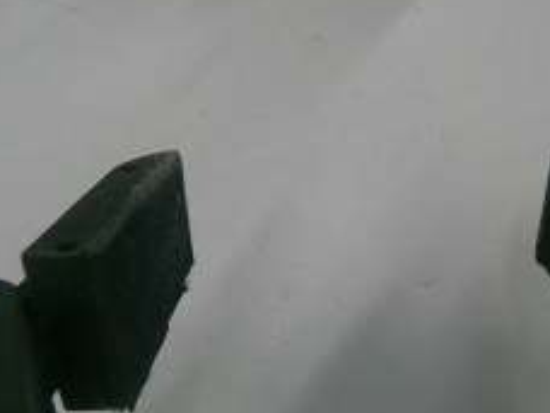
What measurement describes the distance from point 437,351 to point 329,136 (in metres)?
0.077

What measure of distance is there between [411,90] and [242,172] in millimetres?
60

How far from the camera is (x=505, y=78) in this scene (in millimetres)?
153

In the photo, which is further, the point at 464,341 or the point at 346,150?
the point at 346,150

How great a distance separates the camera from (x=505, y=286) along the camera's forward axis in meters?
0.119

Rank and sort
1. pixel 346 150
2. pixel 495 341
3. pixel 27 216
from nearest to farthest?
1. pixel 495 341
2. pixel 346 150
3. pixel 27 216

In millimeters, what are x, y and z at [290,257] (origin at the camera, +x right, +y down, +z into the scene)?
(5, 14, 146)

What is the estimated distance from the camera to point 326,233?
0.479ft

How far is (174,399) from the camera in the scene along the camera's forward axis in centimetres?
13.5

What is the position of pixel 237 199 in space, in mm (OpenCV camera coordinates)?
(-11, -2, 165)

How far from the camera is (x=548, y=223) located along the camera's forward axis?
3.82 inches

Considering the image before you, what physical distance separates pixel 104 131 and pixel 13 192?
0.131 ft

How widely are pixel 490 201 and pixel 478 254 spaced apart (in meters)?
0.016

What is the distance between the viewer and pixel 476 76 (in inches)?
6.21

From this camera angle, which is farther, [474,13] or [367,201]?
[474,13]

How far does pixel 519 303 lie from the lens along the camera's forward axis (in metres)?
0.115

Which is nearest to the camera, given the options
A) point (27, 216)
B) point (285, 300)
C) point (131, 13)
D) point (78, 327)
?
point (78, 327)

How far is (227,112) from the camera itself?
0.189 metres

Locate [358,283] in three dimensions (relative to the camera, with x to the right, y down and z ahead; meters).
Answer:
(0.022, 0.020, 0.134)

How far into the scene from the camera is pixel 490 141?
0.143 metres

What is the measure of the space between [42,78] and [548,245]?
224mm

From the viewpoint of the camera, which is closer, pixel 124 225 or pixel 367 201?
pixel 124 225

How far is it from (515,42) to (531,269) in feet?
0.265
